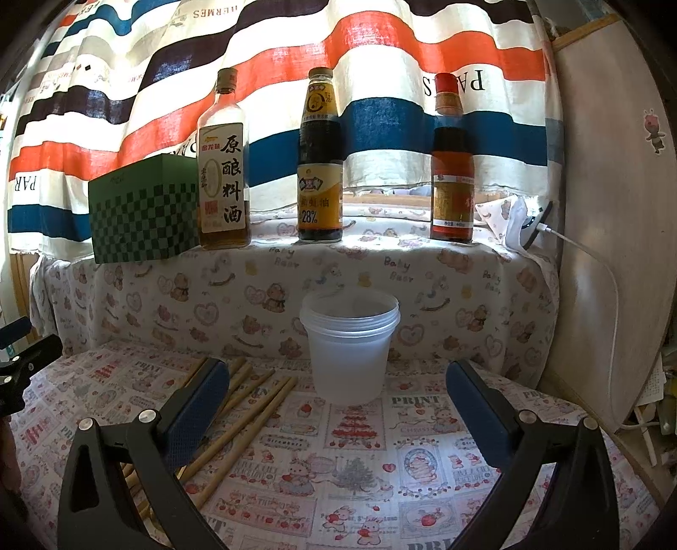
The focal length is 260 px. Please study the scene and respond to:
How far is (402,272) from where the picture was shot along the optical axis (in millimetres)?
290

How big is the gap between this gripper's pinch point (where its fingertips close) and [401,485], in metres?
0.126

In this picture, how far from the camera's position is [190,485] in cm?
13.2

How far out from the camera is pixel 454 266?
28.8 cm

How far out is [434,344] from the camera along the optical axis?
0.319 metres

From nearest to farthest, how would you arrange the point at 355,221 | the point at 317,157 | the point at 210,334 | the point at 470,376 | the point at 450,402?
the point at 470,376 < the point at 450,402 < the point at 317,157 < the point at 210,334 < the point at 355,221

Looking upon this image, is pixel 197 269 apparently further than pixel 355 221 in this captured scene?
No

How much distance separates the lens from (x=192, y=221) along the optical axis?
306 mm

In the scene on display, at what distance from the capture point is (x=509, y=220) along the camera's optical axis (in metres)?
0.302

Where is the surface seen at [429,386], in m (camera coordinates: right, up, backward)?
(0.105, -0.117, -0.271)

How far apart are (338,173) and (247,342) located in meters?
0.245

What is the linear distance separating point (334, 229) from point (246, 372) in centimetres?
21.1

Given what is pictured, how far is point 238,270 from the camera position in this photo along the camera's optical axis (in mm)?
293

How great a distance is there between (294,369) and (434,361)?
183 millimetres

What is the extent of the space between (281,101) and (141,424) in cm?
37.4

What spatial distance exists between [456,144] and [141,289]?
483mm

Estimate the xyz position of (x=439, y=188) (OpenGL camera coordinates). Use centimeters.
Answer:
(13.3, 12.7, -30.7)

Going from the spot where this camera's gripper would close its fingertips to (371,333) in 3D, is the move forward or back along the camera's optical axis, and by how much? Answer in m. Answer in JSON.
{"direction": "forward", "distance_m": 0.084}

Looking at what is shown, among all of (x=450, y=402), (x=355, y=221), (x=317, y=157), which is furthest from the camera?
(x=355, y=221)

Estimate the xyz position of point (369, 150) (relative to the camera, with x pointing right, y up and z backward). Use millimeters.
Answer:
(33, 148, -255)

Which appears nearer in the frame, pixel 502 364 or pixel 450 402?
pixel 450 402

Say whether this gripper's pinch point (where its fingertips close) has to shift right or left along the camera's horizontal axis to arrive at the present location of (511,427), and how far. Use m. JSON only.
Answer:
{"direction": "right", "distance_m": 0.050}

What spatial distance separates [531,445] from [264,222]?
1.311 ft

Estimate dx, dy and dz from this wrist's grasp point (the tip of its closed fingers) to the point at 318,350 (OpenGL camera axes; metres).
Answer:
(-0.019, -0.023, -0.104)

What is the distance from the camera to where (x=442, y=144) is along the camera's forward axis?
29.3cm

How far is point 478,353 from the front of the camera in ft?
1.042

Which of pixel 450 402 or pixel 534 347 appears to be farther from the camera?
pixel 534 347
